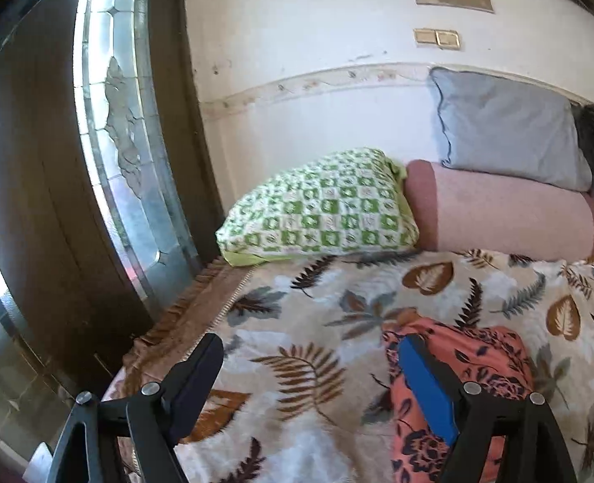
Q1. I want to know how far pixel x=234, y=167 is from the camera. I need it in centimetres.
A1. About 121.0 cm.

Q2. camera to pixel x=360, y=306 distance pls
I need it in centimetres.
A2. About 48.9 cm.

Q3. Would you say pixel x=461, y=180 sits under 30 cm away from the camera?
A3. No.

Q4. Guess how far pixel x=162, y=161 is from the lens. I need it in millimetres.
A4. About 901 mm.

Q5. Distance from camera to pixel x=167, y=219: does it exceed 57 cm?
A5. Yes.

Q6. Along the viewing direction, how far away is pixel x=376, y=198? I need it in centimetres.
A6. About 59.9 cm.

